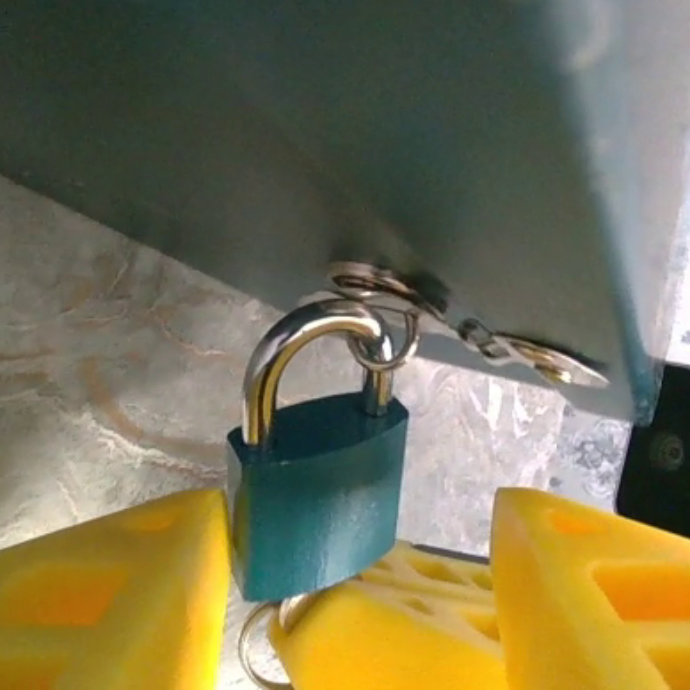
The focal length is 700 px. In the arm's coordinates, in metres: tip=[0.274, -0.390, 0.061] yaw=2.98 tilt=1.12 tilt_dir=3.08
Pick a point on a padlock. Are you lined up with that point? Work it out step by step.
Padlock: at (315, 486)
Spot straight below the gripper: (113, 442)
Error right in the image: about -0.004 m
Error up in the image: about 0.007 m (as if seen from straight overhead; perspective puts the point's pixel below the landing spot)
Image right, in the arm's axes = (cos(yaw), sin(yaw)) = (cos(2.98), sin(2.98)) = (-0.987, 0.161)
Image up, in the arm's axes = (-sin(yaw), cos(yaw)) = (-0.161, -0.987)
Move = error right * image right + error up * image up = -0.004 * (-0.987, 0.161) + 0.007 * (-0.161, -0.987) = (0.003, -0.008) m
Target = tip + move = (0.274, -0.390) + (0.003, -0.008) = (0.277, -0.398) m
Distance to move = sqrt(0.003^2 + (-0.008)^2) = 0.009 m
Lined up (within 0.02 m)? 0.009 < 0.02, so yes
